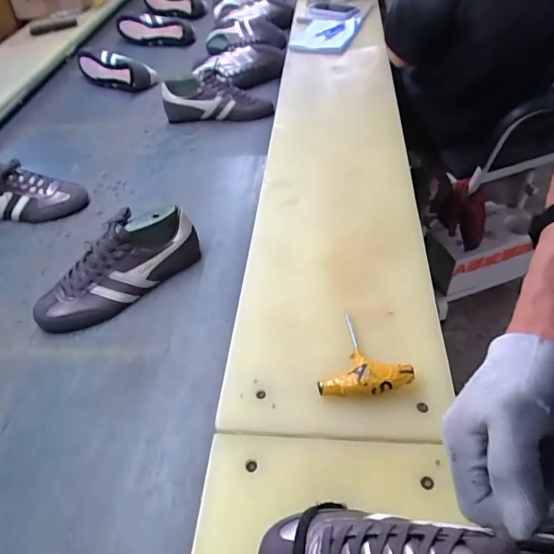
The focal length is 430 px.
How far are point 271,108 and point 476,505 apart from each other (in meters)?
1.00

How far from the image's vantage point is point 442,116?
1032 mm

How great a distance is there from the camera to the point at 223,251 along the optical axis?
29.67 inches

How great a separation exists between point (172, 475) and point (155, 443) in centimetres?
4.6

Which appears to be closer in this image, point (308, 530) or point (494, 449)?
point (494, 449)

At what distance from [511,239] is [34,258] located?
127.6 centimetres

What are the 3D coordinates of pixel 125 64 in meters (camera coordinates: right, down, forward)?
(-0.410, -0.574, 1.153)

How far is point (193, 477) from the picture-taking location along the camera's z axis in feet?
1.62

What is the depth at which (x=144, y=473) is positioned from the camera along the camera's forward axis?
50.7cm

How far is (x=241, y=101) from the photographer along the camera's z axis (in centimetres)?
102.7

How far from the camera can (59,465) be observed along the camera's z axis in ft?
1.71

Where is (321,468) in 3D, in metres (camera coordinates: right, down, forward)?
(0.046, 0.198, 0.441)

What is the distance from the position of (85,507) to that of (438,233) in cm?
111.6

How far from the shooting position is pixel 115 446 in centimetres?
53.0

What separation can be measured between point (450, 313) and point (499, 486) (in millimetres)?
1216

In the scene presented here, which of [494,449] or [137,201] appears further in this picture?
[137,201]

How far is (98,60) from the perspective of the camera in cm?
119.5

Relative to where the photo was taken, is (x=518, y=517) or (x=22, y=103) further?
(x=22, y=103)

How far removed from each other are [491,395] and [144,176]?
2.693 feet

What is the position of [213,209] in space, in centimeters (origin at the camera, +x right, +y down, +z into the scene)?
(-11.9, -12.8, 80.3)

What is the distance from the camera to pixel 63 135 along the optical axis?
1099 millimetres

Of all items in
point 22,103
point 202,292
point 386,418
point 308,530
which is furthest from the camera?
point 22,103

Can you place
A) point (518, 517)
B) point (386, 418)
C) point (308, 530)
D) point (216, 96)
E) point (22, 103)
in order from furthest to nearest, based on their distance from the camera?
point (22, 103) → point (216, 96) → point (386, 418) → point (308, 530) → point (518, 517)
